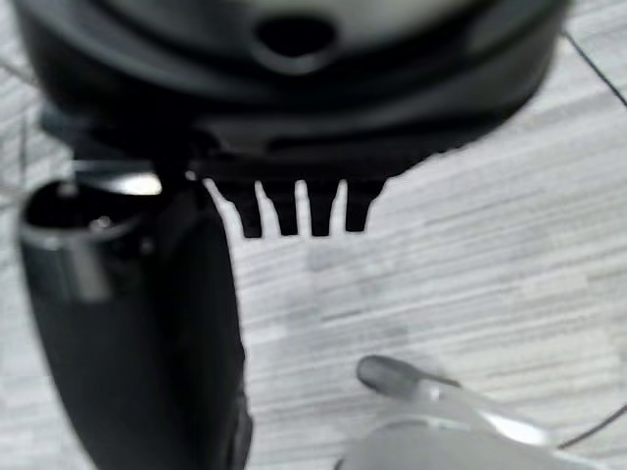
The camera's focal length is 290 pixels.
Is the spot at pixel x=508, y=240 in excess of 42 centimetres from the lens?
yes
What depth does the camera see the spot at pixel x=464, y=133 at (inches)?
2.4 inches
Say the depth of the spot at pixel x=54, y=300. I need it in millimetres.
65 millimetres
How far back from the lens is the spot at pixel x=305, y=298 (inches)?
25.6 inches
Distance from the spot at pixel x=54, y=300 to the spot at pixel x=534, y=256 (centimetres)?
66.3 centimetres
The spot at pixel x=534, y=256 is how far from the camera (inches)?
21.3 inches
